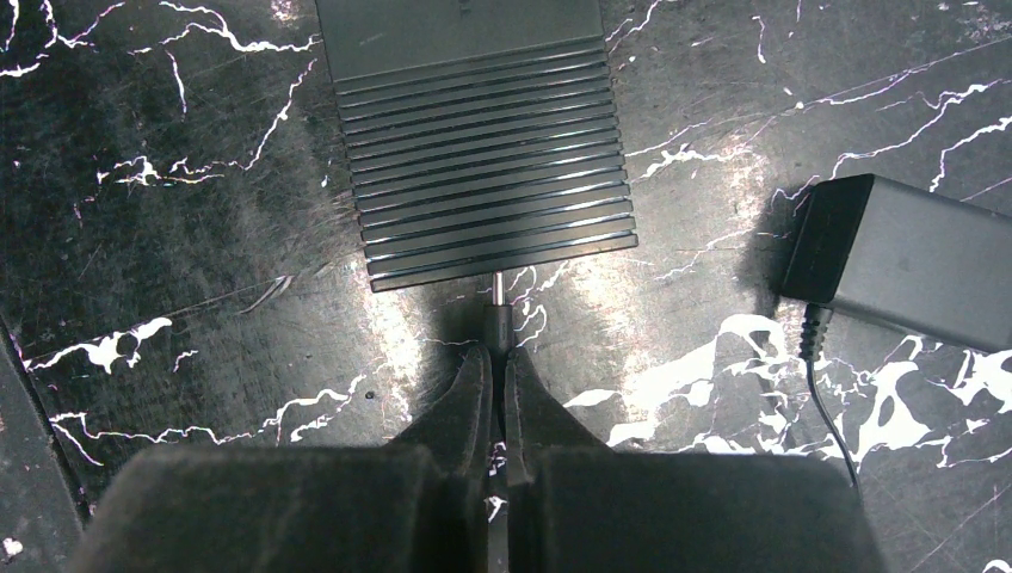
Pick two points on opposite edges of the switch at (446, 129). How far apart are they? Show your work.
Physical size: about 6.3 cm
Opposite edges: (346, 146), (612, 101)
Apparent size = sqrt((612 - 346)^2 + (146 - 101)^2) = 270 px
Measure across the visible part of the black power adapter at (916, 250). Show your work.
Physical size: about 3.4 cm
Opposite edges: (893, 326), (934, 194)
Apparent size = sqrt((934 - 893)^2 + (326 - 194)^2) = 138 px
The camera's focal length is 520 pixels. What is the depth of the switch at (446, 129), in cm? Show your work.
Distance = focal length * physical size / apparent size = 520 * 6.3 / 270 = 12.1 cm
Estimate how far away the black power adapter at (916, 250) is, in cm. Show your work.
Distance = focal length * physical size / apparent size = 520 * 3.4 / 138 = 12.8 cm
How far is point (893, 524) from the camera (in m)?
0.163
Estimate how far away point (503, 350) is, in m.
0.139
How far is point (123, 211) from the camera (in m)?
0.146
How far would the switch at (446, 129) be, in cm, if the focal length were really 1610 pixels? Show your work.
Distance = focal length * physical size / apparent size = 1610 * 6.3 / 270 = 37.6 cm
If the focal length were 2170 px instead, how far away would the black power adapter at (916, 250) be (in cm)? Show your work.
Distance = focal length * physical size / apparent size = 2170 * 3.4 / 138 = 53.5 cm
